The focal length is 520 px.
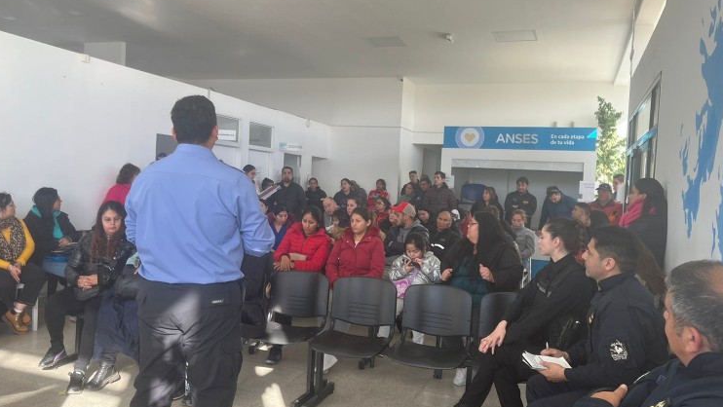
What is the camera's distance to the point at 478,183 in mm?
11986

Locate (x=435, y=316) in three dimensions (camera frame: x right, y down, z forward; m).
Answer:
(0.49, 0.76, 3.49)

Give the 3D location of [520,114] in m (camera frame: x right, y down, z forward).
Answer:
(3.82, -2.14, 12.48)

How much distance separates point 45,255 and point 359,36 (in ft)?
20.8

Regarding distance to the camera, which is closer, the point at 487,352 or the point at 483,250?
the point at 487,352

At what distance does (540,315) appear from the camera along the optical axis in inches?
113

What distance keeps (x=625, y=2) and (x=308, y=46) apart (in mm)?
5541

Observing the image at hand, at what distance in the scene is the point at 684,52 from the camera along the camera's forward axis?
371 cm

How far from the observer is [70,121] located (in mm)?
6052

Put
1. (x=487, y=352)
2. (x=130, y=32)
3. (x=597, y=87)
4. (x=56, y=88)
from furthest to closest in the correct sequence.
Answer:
(x=597, y=87) → (x=130, y=32) → (x=56, y=88) → (x=487, y=352)

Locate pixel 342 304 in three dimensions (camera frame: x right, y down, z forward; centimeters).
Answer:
(-13, 72, 371)

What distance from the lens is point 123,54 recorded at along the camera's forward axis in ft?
34.1

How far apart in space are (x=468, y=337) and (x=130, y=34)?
29.8ft

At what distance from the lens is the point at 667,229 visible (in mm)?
4010

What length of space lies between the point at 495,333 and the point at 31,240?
4244 millimetres

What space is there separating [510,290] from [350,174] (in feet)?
30.6

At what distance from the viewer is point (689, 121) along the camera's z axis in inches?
133

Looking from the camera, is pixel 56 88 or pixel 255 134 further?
pixel 255 134

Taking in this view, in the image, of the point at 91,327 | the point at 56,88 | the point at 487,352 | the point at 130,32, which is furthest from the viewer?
the point at 130,32

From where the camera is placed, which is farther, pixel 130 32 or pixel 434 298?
pixel 130 32

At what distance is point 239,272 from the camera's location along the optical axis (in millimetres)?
2161

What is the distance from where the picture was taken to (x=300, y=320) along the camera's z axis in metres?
5.26

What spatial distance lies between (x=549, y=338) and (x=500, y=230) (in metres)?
1.16
